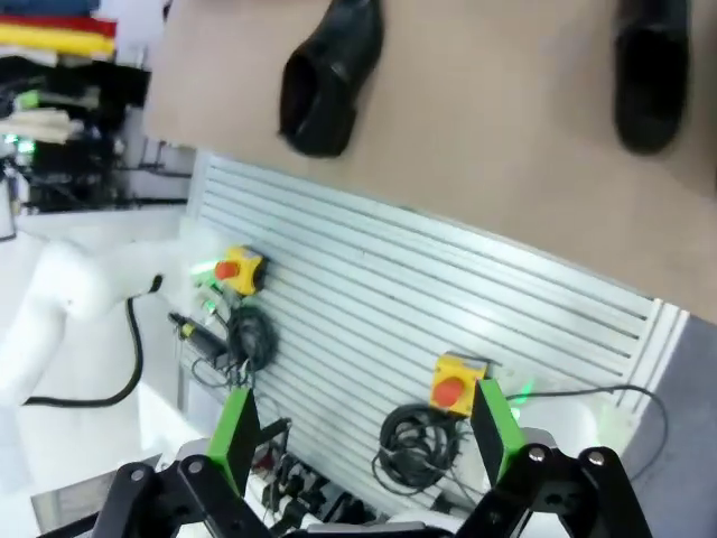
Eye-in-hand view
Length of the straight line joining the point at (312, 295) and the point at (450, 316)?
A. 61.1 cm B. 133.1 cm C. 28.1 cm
C. 28.1 cm
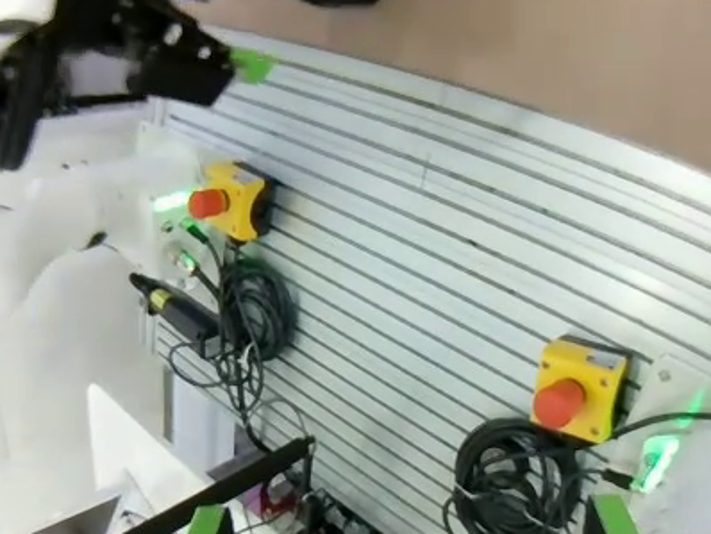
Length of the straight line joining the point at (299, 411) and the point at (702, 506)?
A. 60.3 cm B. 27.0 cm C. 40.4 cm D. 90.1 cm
A. 60.3 cm
